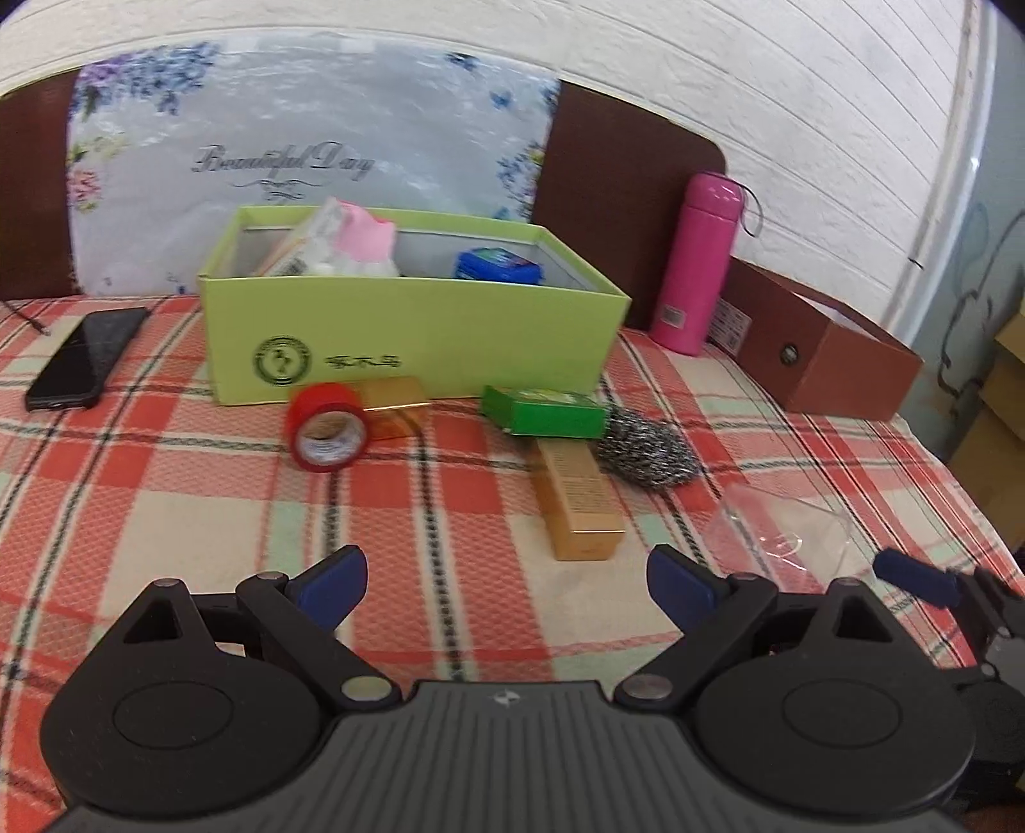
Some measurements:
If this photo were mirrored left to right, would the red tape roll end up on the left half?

No.

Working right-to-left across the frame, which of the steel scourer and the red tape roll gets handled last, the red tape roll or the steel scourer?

The red tape roll.

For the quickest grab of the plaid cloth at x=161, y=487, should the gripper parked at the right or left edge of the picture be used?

Left.

